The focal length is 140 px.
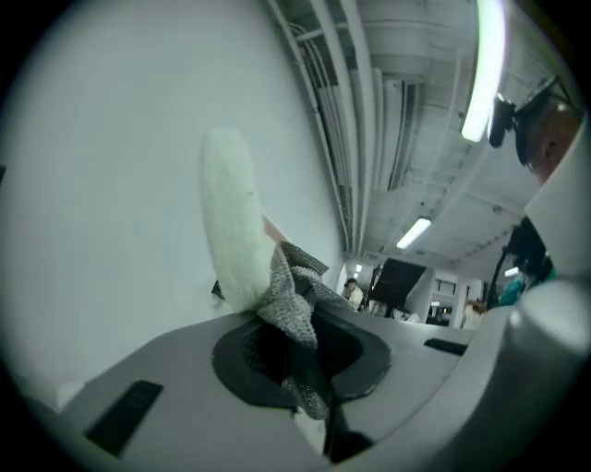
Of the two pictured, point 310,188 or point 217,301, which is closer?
point 217,301

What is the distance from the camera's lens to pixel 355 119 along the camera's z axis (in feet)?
3.018

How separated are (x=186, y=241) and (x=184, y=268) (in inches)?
4.59

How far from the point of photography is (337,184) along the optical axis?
5.884ft

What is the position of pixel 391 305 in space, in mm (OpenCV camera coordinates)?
(3074, 2318, 3649)

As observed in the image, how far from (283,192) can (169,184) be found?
73.1cm

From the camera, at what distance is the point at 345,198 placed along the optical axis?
2116mm

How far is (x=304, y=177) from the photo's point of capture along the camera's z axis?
121.0 cm

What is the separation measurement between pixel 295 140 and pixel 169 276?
1133 millimetres

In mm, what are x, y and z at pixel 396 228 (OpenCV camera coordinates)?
(2085, -107, 2521)

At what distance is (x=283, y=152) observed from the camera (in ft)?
2.865

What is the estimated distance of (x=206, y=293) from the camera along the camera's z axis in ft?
1.963

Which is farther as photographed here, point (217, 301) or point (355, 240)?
point (355, 240)

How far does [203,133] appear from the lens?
420 mm

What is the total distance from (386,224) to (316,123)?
2.395 m

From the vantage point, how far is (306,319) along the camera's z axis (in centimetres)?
7.8

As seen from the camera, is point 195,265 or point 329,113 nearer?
point 195,265

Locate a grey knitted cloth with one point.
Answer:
[297, 310]
